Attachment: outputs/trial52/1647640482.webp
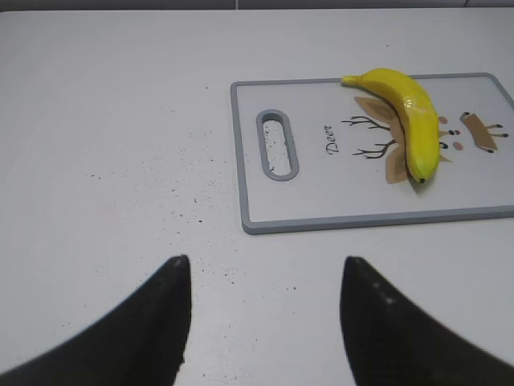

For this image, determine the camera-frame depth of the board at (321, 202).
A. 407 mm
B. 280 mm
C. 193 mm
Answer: A. 407 mm
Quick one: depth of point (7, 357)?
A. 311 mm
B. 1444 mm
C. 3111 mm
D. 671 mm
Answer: A. 311 mm
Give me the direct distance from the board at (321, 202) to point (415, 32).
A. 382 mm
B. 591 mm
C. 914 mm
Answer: A. 382 mm
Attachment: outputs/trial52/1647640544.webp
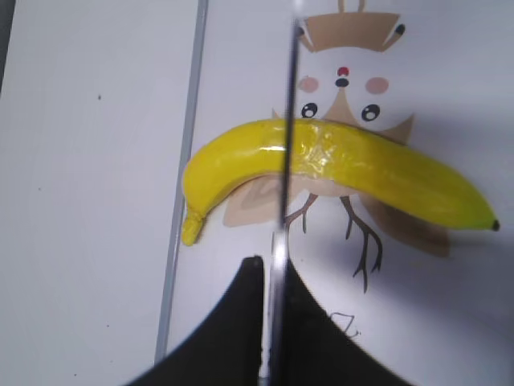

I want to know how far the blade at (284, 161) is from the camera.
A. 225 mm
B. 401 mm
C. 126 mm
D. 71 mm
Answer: A. 225 mm
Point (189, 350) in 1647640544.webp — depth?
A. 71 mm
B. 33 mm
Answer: A. 71 mm
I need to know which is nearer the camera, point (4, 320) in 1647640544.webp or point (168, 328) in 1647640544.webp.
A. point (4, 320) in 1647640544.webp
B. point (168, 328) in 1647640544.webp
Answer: B. point (168, 328) in 1647640544.webp
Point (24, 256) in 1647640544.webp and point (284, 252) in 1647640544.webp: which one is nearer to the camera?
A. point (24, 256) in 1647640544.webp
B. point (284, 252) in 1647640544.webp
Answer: B. point (284, 252) in 1647640544.webp
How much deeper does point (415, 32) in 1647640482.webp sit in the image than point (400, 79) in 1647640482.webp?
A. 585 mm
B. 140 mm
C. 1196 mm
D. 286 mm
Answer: B. 140 mm
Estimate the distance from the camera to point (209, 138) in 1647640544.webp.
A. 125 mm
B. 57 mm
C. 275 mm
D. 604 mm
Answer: C. 275 mm
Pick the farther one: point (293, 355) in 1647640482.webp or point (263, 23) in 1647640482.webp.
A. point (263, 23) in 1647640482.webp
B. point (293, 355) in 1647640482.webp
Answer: A. point (263, 23) in 1647640482.webp
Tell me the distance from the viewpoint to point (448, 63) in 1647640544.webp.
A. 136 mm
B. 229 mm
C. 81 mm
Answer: B. 229 mm
